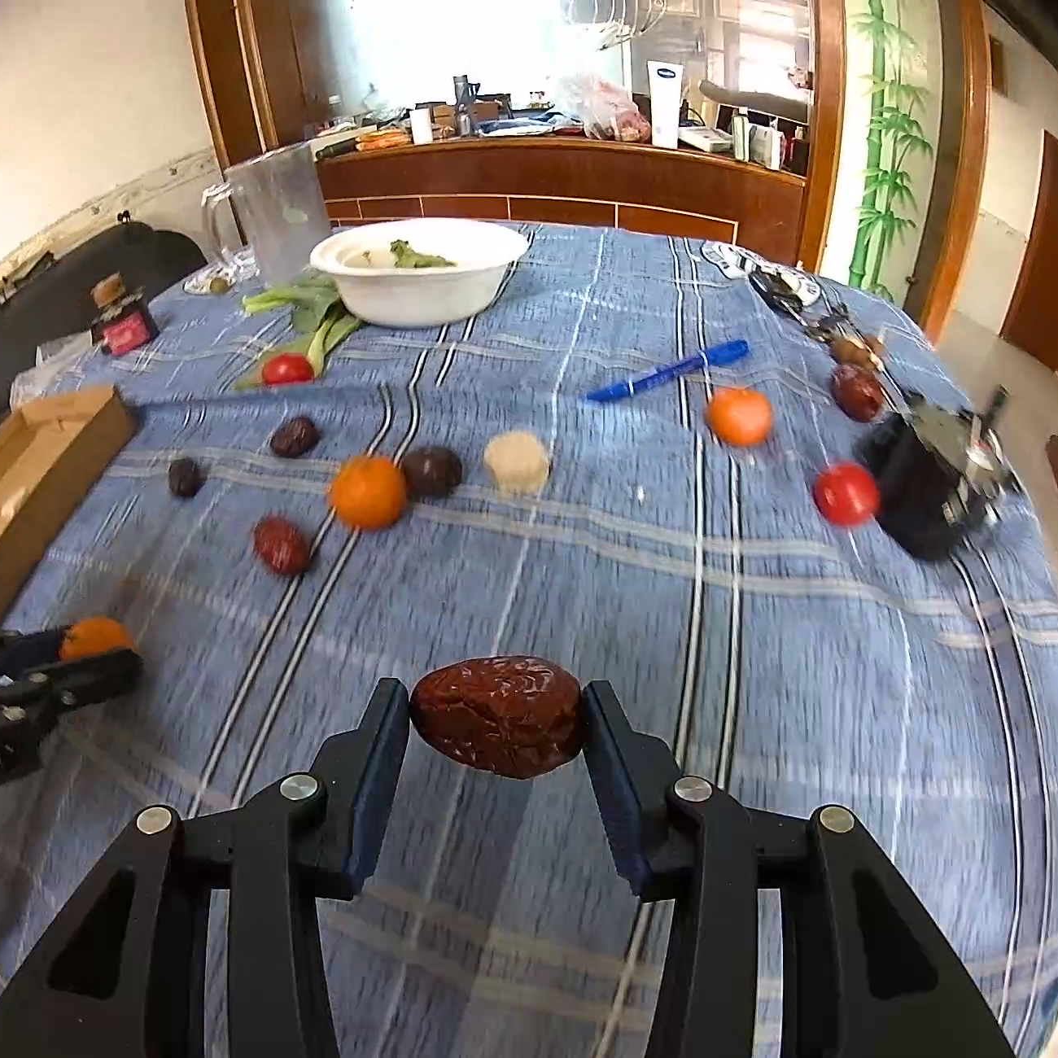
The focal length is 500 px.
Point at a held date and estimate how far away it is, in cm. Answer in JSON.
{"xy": [498, 717], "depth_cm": 10.3}
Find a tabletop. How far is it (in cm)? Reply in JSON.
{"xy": [783, 652], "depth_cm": 15.3}
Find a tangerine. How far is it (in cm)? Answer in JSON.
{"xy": [368, 491], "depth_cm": 19.0}
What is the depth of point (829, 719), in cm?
13.5
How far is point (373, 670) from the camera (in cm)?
16.7
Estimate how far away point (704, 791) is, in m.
0.073
